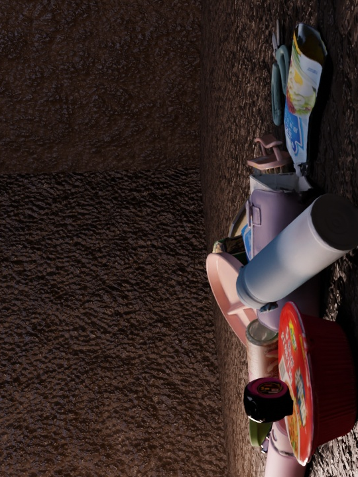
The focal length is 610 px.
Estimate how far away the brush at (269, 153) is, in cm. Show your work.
Edges: (246, 161), (292, 161)
True size across the view ≈ 7.3 cm
Size in the image = 292 - 246 = 46 px
Depth = focal length × true size / size in the image = 610 × 7.3 / 46 = 96.8 cm
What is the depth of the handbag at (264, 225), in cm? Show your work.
Edges: (267, 173), (276, 330)
True size across the view ≈ 22.2 cm
Size in the image = √((276 - 267)² + (330 - 173)²) = 157 px
Depth = focal length × true size / size in the image = 610 × 22.2 / 157 = 86.3 cm
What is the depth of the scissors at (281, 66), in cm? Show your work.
Edges: (280, 23), (277, 126)
True size across the view ≈ 16.5 cm
Size in the image = √((280 - 277)² + (126 - 23)²) = 103 px
Depth = focal length × true size / size in the image = 610 × 16.5 / 103 = 97.7 cm
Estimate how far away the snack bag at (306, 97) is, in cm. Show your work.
Edges: (316, 30), (297, 174)
True size across the view ≈ 19.2 cm
Size in the image = √((316 - 297)² + (174 - 30)²) = 145 px
Depth = focal length × true size / size in the image = 610 × 19.2 / 145 = 80.8 cm
